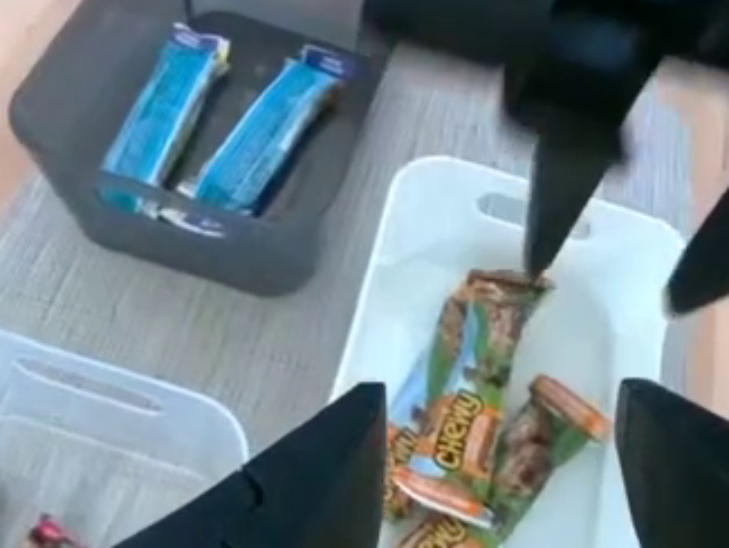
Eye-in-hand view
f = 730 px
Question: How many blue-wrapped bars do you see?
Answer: There are two blue-wrapped bars.

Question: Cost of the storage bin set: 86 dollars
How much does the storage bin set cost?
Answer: The storage bin set costs 86 dollars.

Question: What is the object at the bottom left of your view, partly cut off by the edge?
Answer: A translucent plastic bin

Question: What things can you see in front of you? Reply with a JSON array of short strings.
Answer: ["dark grey bin", "blue-wrapped bars", "white bin", "chewy bars in green and orange wrappers", "translucent bin", "grey woven mat", "black gripper fingers"]

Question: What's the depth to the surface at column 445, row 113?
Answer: ~0.445 m

